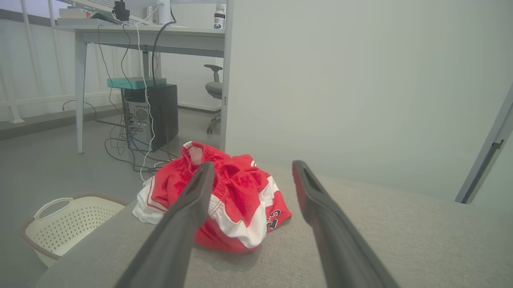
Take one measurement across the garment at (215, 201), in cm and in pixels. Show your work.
True size ≈ 14.2 cm
Endpoints: (199, 243), (233, 156)
Size in pixels = √((233 - 199)² + (243 - 156)²) = 93 px
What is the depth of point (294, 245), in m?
0.28
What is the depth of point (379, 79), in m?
0.65
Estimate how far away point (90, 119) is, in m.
1.95
